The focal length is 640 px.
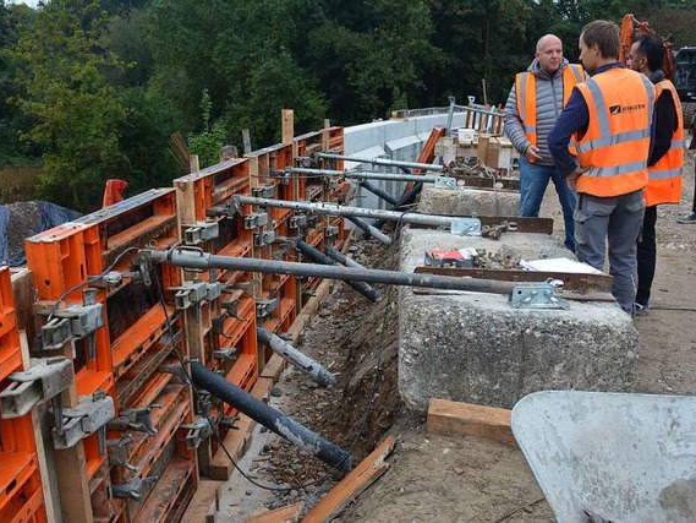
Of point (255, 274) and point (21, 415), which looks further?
point (255, 274)

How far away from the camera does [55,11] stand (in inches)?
1205

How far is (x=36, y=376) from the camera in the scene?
2.47m

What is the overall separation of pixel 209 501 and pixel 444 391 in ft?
6.69

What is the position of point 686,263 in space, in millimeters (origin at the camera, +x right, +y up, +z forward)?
(3629, -26, 6791)

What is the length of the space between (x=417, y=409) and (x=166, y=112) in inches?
1244

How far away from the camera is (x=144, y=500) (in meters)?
3.75

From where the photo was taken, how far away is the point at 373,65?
106ft

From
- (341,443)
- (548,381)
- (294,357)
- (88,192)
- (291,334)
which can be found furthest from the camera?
(88,192)

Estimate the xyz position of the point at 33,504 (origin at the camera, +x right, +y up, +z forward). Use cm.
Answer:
(-128, -99, 266)

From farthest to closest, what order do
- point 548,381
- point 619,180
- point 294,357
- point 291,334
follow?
point 291,334, point 294,357, point 619,180, point 548,381

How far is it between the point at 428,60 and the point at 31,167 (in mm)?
22024

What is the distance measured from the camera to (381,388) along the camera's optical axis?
14.6 ft

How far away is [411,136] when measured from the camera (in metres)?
16.7

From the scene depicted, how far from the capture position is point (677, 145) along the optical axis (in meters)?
4.79

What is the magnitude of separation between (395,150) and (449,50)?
81.6 feet

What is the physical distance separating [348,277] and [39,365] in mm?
1364

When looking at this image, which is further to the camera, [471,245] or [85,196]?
[85,196]

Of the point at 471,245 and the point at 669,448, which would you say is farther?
the point at 471,245

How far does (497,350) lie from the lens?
3.02 metres

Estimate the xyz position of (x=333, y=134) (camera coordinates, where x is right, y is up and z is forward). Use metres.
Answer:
(-0.22, 1.90, 9.60)

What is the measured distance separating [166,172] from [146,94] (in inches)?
168

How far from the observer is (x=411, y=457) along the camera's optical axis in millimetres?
3003
